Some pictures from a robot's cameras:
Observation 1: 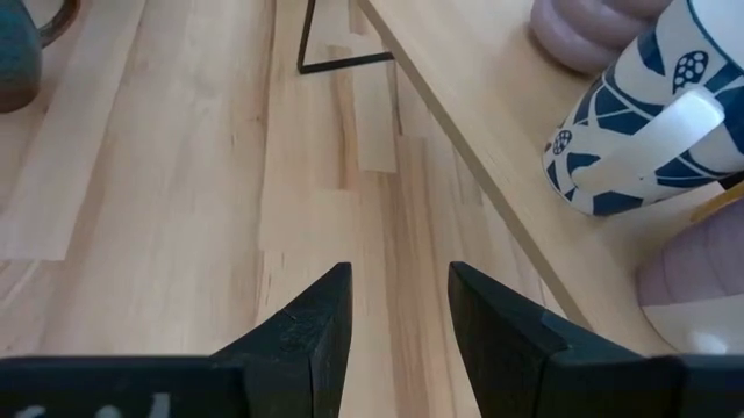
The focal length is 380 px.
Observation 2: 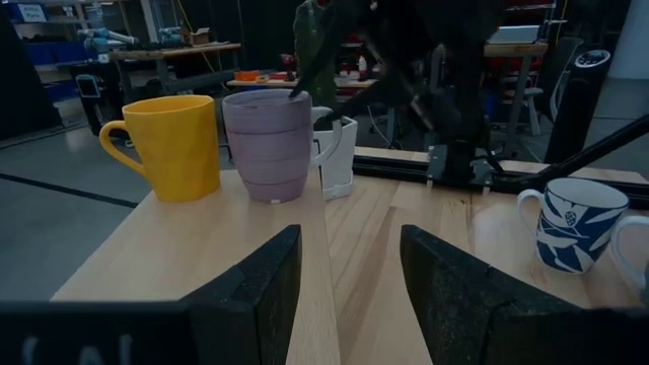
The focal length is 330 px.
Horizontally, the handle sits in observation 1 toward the right.
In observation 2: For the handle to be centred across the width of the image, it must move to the right.
